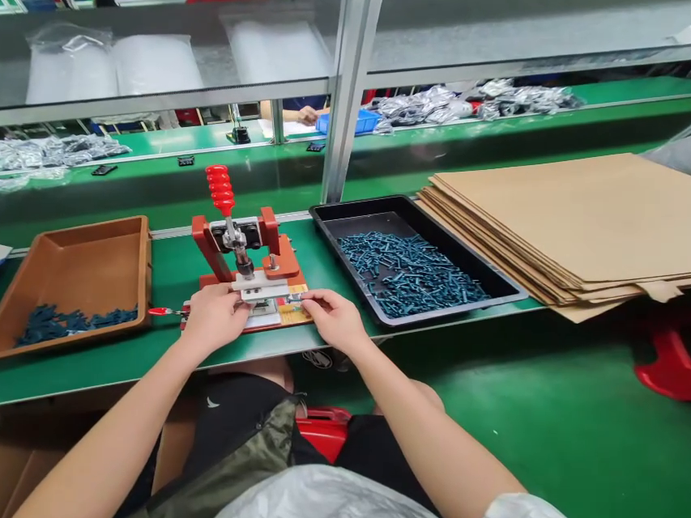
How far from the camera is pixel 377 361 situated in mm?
378

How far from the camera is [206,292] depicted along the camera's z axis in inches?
14.20

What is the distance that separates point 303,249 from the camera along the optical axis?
607mm

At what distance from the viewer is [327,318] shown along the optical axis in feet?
1.29

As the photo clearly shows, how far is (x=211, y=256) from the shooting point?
1.096 ft

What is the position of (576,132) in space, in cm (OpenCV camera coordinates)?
(86.7, -66.1, 124.8)

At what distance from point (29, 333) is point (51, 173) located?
888mm

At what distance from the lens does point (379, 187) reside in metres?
0.80

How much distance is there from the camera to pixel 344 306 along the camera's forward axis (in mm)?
407

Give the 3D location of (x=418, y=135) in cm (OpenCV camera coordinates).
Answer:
(34.2, -80.6, 134.4)

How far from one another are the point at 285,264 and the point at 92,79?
1.653 ft

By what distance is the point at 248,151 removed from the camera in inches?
42.22

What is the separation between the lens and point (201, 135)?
289.5cm

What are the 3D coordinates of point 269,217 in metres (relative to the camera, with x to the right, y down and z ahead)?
(-0.098, -0.072, 0.315)

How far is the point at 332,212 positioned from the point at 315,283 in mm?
260
